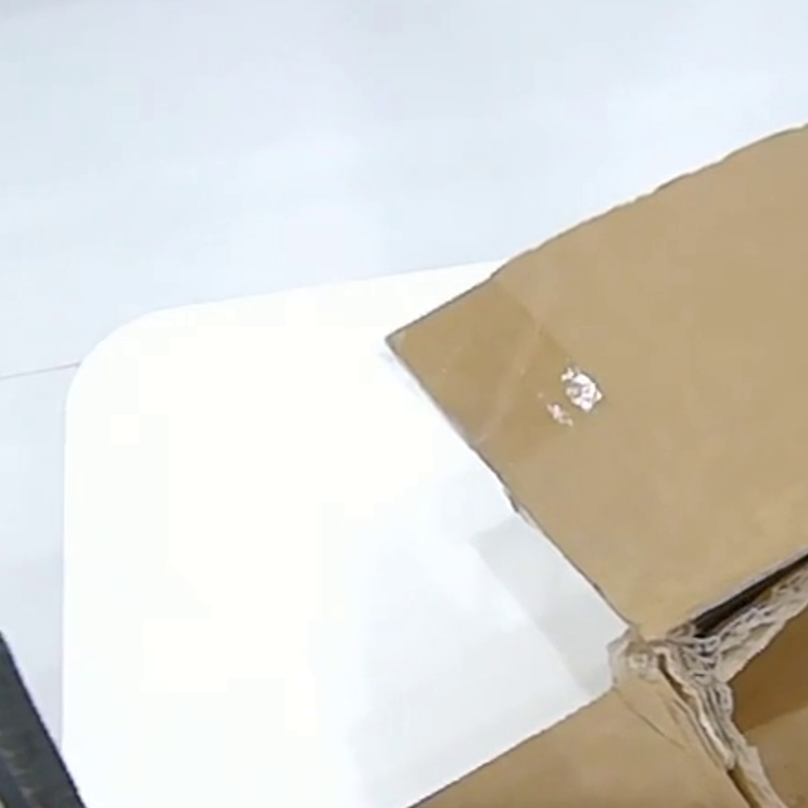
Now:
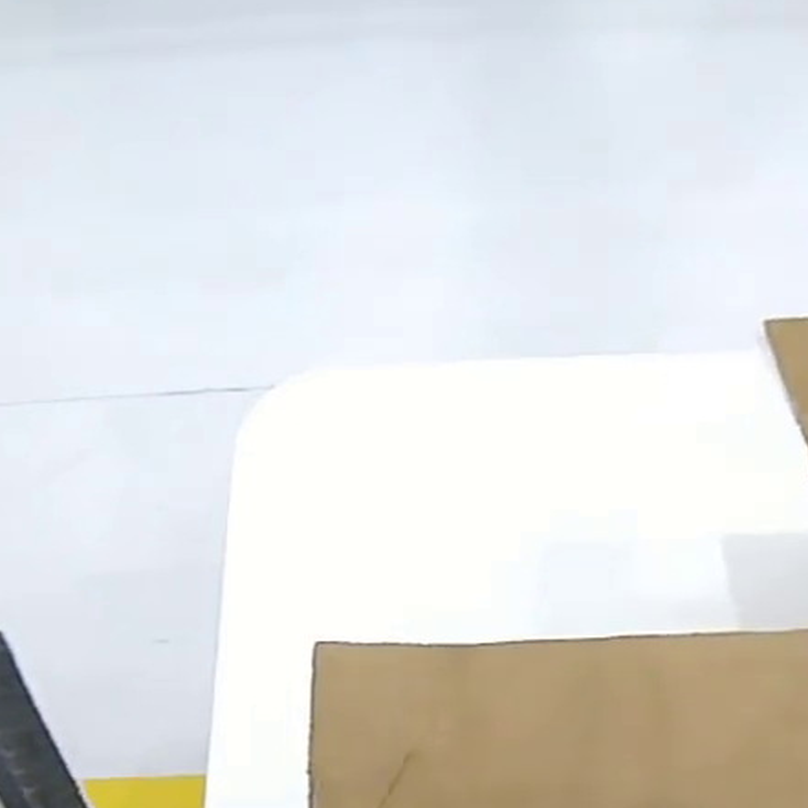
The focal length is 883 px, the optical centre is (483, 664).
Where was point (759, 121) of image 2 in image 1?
[655, 16]
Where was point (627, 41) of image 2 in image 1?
out of view
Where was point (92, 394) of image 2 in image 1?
out of view
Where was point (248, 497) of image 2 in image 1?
[82, 459]
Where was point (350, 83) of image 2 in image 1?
[227, 19]
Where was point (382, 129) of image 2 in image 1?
[264, 64]
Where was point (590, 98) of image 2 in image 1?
[478, 8]
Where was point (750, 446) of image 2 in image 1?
hidden
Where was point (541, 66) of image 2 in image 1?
out of view
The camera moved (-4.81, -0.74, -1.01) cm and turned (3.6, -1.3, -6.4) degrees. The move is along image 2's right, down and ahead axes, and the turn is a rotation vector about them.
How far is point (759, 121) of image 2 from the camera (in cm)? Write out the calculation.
Match in image 1: (655, 16)
Lens distortion: too large to triangulate
Estimated depth ~ 154.9 cm
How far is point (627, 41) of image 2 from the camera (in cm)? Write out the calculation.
Match in image 1: out of view, so can't triangulate
Estimated depth ~ 165.0 cm
